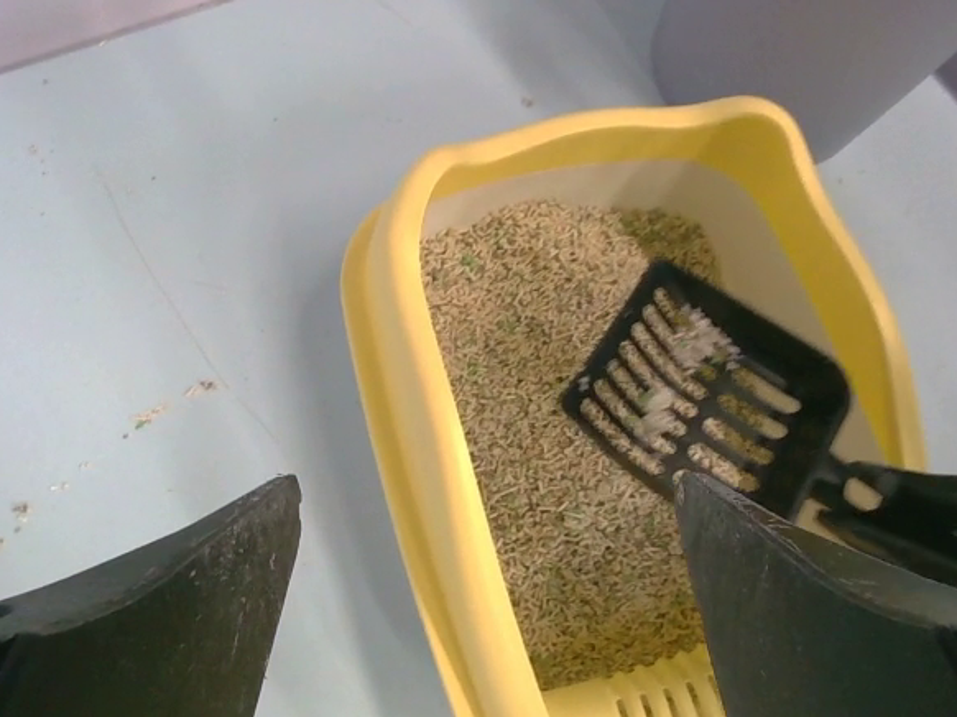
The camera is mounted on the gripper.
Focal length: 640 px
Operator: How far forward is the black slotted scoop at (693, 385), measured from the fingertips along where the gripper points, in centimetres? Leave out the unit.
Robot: 12.1
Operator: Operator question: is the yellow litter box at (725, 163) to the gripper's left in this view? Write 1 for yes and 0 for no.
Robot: 0
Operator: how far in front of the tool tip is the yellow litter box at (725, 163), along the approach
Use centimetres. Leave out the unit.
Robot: 27.5
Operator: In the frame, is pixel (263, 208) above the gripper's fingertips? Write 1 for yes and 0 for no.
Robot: 1
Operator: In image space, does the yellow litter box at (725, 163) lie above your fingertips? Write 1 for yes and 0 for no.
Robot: 1
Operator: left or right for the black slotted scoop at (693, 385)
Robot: right
